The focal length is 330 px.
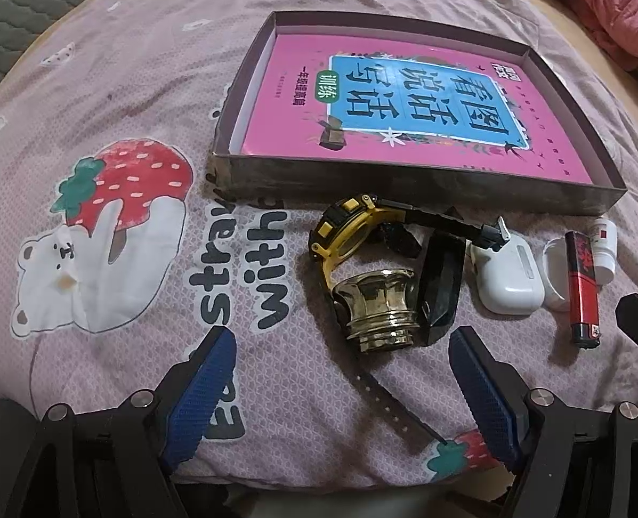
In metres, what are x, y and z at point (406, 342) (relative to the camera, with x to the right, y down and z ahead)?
(0.041, 0.041, 0.150)

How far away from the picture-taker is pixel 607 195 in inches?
6.92

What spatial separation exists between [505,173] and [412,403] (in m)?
0.14

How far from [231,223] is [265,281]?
4.1 centimetres

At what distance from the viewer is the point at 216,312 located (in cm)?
16.8

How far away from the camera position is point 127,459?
0.05 metres

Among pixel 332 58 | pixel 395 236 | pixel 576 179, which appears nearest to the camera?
pixel 395 236

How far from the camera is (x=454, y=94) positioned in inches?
9.83

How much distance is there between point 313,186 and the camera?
0.19 metres

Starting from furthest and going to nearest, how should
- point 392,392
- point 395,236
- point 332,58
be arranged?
point 332,58 > point 395,236 > point 392,392

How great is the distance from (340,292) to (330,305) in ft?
0.06

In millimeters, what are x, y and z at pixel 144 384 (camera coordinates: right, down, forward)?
(-97, 69, 154)

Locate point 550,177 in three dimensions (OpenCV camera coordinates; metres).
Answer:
(0.183, -0.064, 0.208)

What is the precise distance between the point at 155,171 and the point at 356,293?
161 millimetres

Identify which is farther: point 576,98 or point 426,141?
point 576,98

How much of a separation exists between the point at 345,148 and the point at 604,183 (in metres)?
0.22

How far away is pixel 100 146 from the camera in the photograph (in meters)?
0.21

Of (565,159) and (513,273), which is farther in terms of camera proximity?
(565,159)

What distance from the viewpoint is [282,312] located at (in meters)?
0.17

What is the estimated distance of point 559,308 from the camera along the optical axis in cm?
16.9

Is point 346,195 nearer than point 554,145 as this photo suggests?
Yes

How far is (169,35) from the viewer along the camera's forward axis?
11.45 inches

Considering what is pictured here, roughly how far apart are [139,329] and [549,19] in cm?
87.7
